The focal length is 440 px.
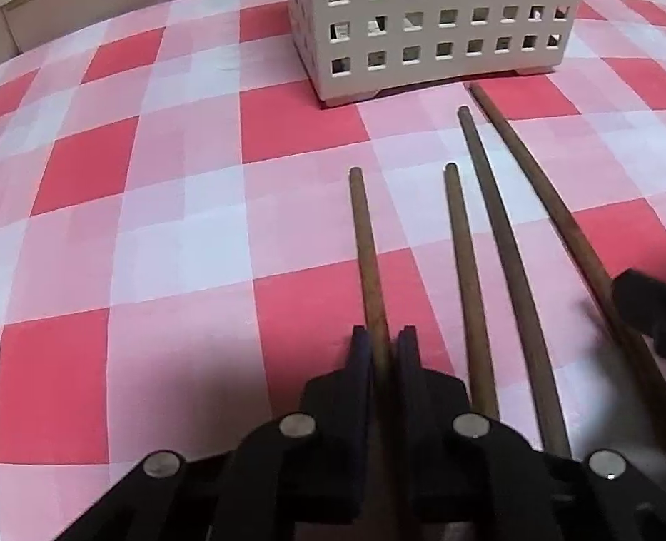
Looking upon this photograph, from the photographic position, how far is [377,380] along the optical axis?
0.130 meters

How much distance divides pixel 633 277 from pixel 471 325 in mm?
53

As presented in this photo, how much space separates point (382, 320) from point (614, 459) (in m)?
0.086

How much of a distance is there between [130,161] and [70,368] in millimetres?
102

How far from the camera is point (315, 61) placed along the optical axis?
18.0 centimetres

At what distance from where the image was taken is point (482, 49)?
0.618ft

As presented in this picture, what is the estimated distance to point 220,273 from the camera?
0.154m

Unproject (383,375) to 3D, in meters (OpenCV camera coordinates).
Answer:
(0.015, 0.032, 0.130)

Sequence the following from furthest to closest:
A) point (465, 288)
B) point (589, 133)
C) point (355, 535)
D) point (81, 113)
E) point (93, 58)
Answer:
point (93, 58), point (81, 113), point (589, 133), point (465, 288), point (355, 535)

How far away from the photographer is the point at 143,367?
0.445ft

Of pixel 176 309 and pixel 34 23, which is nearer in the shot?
pixel 176 309

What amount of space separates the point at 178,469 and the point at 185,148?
0.157 meters

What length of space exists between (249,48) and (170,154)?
9.6 cm

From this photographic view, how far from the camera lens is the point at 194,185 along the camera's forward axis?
179mm

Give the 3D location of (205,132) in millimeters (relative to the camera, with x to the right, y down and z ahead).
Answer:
(-62, -64, 197)

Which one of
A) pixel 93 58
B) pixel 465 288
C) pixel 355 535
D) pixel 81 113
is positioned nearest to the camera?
pixel 355 535

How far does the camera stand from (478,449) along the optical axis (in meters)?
0.072

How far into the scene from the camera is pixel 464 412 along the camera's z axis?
8.6cm

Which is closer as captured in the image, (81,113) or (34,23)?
(81,113)

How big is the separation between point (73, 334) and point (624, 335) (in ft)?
0.645

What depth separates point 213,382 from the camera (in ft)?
0.434

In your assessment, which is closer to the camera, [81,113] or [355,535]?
[355,535]

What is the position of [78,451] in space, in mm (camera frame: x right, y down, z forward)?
(-86, 61, 120)
